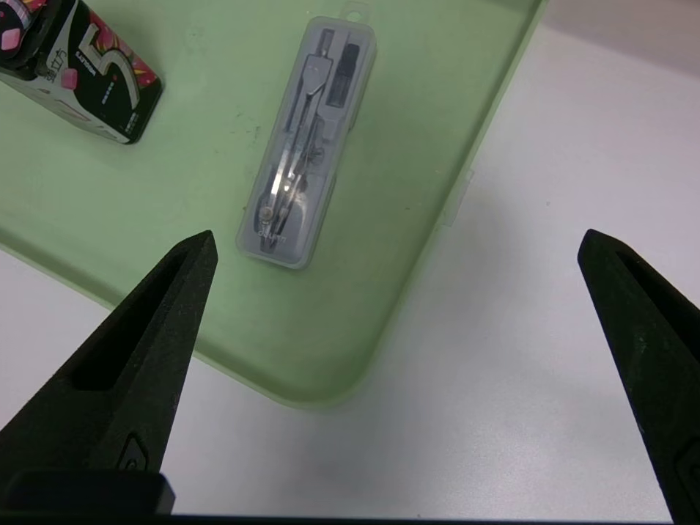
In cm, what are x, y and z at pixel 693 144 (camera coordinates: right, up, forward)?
(16.5, 5.6, 22.5)

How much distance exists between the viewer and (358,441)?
8.75 inches

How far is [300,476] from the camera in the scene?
0.223 meters

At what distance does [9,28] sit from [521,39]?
227mm

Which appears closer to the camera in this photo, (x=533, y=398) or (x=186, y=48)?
(x=533, y=398)

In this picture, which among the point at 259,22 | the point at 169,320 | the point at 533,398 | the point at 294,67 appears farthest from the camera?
the point at 259,22

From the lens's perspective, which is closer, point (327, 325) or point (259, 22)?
point (327, 325)

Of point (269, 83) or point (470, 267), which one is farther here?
point (269, 83)

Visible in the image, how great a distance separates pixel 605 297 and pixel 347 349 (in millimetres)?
142

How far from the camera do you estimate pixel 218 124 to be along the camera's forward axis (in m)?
0.255

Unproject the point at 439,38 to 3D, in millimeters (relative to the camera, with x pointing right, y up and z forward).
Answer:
(46, 116, 246)

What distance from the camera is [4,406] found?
0.248 meters

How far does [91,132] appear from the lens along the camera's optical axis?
25.8 centimetres

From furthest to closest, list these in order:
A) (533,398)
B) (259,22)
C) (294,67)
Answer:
(259,22) > (294,67) > (533,398)

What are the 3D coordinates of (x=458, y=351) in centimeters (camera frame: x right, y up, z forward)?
(5.1, -4.2, 22.3)

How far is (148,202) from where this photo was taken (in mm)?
253

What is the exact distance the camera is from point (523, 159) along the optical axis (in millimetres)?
234

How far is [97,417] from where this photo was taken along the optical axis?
67mm

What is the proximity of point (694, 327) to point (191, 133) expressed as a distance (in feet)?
0.789

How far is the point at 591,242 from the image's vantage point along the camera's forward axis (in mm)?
110

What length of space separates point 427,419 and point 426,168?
12.1 cm

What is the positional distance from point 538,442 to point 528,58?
188 mm

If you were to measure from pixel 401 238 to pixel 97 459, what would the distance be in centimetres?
18.4
